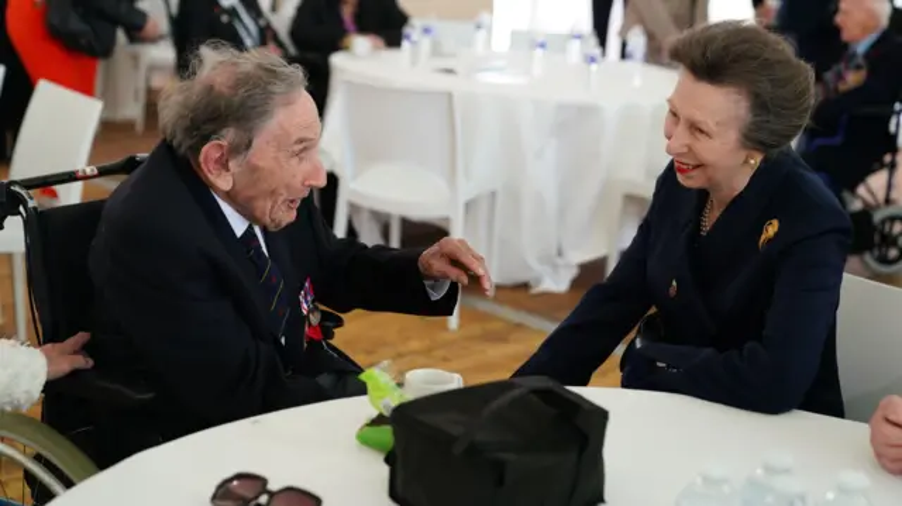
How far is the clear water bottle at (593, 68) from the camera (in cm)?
439.1
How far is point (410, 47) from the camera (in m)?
4.807
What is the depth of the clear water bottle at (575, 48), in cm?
495.7
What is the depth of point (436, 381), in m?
1.542
